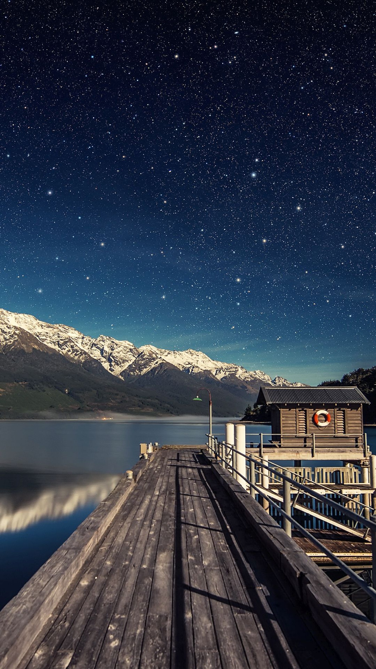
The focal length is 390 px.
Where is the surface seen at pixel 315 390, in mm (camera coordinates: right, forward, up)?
(10085, 30734, -4452)

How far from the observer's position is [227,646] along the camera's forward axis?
3.93m

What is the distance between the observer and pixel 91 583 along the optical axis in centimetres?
547

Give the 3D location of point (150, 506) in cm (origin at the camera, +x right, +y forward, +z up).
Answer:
(-101, 1030, -456)

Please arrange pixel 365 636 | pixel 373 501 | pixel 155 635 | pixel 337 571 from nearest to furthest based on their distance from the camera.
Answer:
1. pixel 365 636
2. pixel 155 635
3. pixel 373 501
4. pixel 337 571

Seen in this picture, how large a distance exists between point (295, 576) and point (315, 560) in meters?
12.9

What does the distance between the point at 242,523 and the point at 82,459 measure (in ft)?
220

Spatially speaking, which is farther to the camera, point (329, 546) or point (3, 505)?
point (3, 505)

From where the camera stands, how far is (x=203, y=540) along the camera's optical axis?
7.42m

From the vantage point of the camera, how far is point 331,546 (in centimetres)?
1720

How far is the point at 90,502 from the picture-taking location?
116 ft

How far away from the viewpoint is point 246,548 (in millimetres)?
6840

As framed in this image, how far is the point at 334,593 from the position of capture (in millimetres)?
4449

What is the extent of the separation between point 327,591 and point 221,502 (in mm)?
6322

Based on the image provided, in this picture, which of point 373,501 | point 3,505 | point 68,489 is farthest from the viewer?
point 68,489

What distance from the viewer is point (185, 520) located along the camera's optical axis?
350 inches

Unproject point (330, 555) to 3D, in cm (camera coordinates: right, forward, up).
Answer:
(181, 495, -281)

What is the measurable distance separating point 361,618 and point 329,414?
89.5ft

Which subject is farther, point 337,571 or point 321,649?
point 337,571

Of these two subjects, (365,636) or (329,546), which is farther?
(329,546)

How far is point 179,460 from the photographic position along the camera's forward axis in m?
21.6

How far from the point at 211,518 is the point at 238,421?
56.2m

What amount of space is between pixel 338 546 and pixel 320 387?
15111 millimetres
